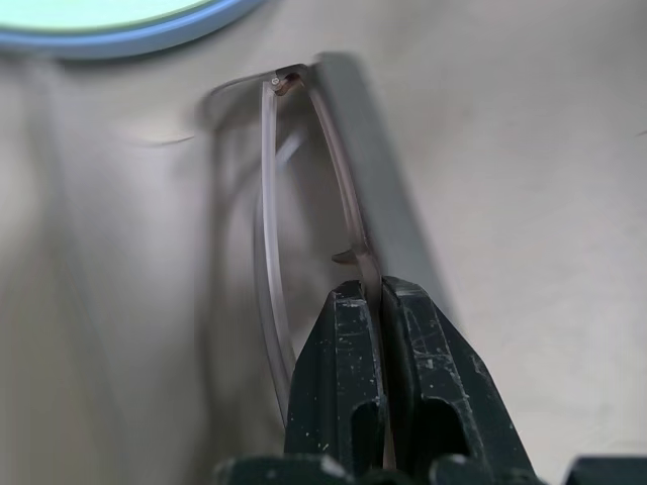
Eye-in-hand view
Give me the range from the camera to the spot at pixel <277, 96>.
It's about 15.7 cm away.
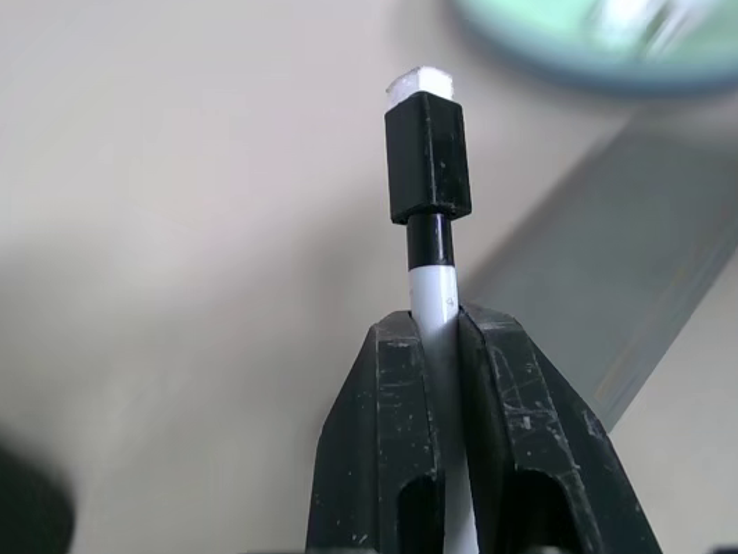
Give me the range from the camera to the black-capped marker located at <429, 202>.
It's about 10.1 cm away.
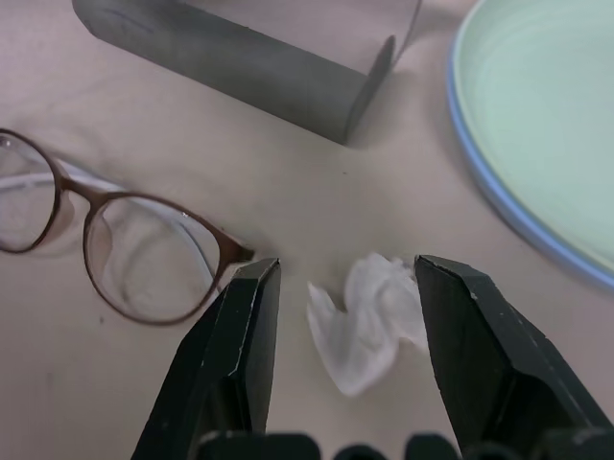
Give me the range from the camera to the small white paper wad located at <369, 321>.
It's about 14.6 cm away.
